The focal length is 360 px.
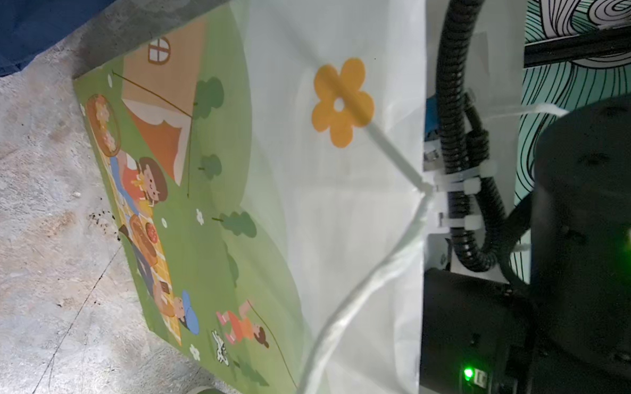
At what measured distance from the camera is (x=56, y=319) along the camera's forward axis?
0.837 ft

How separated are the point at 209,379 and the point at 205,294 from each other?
0.23 metres

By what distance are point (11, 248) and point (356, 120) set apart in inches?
10.68

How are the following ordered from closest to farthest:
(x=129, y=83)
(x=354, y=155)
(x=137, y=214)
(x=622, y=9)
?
(x=354, y=155) → (x=129, y=83) → (x=137, y=214) → (x=622, y=9)

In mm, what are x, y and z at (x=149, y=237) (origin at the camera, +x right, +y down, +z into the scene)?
(-115, 27, 234)

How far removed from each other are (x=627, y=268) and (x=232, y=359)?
0.17m

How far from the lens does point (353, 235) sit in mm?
113

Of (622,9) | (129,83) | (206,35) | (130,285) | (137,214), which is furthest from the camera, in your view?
(622,9)

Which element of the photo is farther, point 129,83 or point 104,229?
point 104,229

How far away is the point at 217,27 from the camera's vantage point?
13.2 cm

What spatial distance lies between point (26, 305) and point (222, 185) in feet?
0.69

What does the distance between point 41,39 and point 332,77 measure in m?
0.20

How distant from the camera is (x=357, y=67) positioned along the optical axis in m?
0.10

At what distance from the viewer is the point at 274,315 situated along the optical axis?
15.5cm

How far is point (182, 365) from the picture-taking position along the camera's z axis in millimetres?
344

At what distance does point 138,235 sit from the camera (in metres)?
0.25

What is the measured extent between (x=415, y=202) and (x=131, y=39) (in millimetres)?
295

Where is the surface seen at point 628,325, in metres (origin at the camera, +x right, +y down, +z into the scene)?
(0.081, 0.032, 0.099)

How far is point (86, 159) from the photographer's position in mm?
273

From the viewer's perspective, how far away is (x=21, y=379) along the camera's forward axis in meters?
0.24

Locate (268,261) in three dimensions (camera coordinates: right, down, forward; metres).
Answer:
(-0.021, 0.026, 0.148)

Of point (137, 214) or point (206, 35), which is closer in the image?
point (206, 35)
